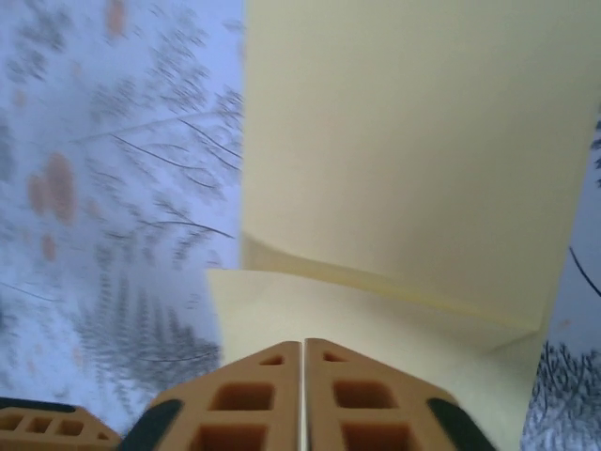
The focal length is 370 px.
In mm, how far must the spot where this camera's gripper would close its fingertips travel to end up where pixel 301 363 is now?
16

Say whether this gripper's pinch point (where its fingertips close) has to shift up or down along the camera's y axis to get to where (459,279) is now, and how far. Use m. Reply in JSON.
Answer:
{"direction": "up", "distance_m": 0.020}

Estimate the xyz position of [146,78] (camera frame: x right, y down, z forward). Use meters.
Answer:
(-0.069, -0.065, 0.164)

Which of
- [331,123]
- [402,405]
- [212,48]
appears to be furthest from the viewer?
[212,48]

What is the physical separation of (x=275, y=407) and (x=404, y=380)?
0.025m

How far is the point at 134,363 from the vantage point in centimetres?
21.2

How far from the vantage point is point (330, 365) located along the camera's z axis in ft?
0.251

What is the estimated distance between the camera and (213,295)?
15.9cm

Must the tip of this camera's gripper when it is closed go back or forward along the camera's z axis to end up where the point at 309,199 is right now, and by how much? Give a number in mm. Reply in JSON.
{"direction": "forward", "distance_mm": 28}

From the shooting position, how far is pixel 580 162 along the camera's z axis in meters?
0.078

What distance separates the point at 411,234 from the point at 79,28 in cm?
20.1

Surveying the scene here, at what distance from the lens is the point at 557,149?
3.16 inches

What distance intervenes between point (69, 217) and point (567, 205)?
0.257 m

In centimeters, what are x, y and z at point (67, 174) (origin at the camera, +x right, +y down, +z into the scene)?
(-14.5, -3.1, 22.7)

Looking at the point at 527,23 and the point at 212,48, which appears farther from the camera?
the point at 212,48

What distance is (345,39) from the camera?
0.346 feet

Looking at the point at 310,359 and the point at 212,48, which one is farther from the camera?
the point at 212,48

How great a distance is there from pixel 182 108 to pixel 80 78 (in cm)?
9.1

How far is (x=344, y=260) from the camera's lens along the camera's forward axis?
117 mm

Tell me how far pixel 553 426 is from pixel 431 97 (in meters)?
0.086

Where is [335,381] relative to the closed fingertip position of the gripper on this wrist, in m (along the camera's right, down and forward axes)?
(0.006, -0.004, -0.023)

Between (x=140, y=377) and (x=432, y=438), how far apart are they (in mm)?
201

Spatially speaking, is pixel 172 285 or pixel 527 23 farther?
pixel 172 285

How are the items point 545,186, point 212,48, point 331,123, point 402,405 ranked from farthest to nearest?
point 212,48 → point 331,123 → point 545,186 → point 402,405

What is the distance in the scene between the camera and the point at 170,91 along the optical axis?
15.5 centimetres

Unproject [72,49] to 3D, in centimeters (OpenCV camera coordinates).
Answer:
(-12.4, -9.5, 19.9)

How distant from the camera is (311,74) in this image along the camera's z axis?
0.114m
